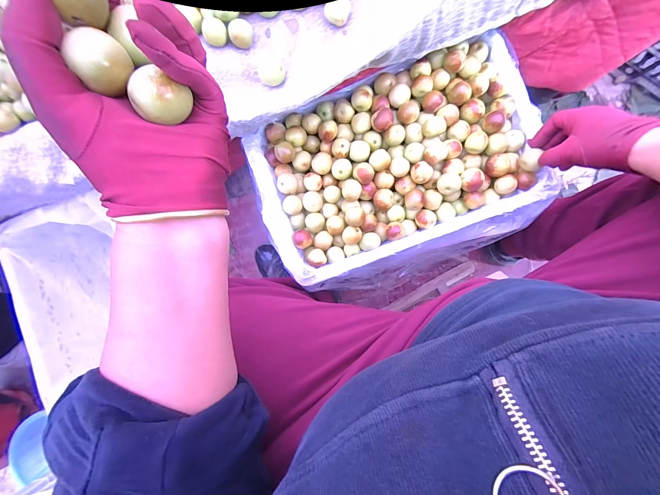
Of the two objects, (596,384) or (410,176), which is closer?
(596,384)

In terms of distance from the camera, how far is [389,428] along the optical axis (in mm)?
133

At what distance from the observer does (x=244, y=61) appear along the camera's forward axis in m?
0.357

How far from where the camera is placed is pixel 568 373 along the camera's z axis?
11.9 cm

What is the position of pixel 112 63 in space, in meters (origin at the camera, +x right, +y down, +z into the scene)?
(-0.119, -0.101, 0.154)

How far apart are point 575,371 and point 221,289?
19.7cm

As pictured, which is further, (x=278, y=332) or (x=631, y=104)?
(x=631, y=104)

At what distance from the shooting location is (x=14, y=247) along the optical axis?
598 millimetres

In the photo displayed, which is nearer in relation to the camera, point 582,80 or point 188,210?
point 188,210

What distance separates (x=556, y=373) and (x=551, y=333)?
0.019 m

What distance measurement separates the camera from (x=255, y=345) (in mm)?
272

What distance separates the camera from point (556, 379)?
0.121m

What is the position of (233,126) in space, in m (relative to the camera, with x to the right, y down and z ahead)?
(-0.130, -0.163, 0.378)

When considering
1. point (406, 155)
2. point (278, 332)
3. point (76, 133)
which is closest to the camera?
point (76, 133)

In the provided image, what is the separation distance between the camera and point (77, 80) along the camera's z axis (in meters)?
0.149

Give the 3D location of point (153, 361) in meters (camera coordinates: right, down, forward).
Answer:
(-0.103, 0.067, 0.164)

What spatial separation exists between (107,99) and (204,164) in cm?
5.8

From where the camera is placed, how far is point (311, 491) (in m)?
0.128

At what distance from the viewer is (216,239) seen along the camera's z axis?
186 millimetres

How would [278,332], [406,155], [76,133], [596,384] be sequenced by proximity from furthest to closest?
[406,155] → [278,332] → [76,133] → [596,384]

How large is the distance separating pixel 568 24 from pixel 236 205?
0.701 metres

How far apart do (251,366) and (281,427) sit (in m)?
0.058

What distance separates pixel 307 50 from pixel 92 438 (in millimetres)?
415
